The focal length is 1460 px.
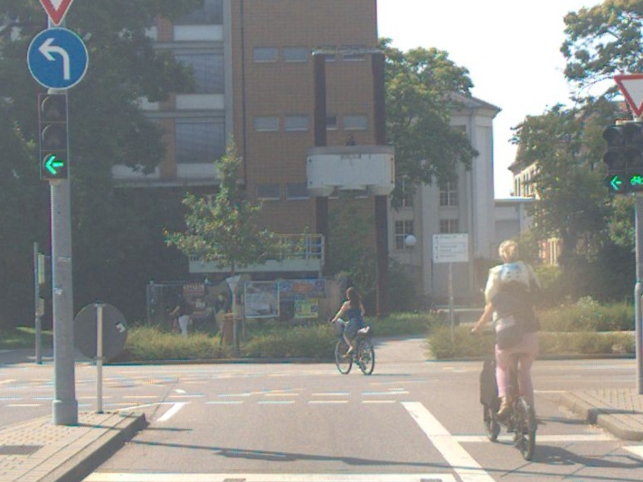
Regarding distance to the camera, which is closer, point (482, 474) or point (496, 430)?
point (482, 474)

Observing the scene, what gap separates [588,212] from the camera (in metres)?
76.8

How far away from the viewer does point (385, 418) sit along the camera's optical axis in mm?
16442

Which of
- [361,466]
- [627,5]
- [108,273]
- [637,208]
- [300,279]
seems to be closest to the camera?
[361,466]

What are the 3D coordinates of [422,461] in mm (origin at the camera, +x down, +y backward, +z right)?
(1802, -12438, 869)

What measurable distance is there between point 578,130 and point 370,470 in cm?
6035

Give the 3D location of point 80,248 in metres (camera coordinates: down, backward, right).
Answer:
(0.27, -53.71, -8.83)

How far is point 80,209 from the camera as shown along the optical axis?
53.6 m

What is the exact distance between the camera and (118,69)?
56410mm

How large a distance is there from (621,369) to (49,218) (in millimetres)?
40829

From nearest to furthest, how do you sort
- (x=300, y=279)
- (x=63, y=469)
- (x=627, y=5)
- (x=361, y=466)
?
(x=63, y=469) < (x=361, y=466) < (x=300, y=279) < (x=627, y=5)

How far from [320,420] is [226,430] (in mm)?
1478

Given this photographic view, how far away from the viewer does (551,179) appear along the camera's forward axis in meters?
77.2

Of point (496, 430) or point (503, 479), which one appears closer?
point (503, 479)

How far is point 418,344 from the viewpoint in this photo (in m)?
45.9

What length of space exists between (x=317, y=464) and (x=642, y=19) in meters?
60.7

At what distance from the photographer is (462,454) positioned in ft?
42.8

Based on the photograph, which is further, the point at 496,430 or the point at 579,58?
the point at 579,58

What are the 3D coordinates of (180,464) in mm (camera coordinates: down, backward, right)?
(1789, -12242, -1181)

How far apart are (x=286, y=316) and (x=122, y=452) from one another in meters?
39.4

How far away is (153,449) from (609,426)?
4.77 meters

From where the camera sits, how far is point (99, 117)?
55.2m

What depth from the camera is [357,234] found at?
67483mm
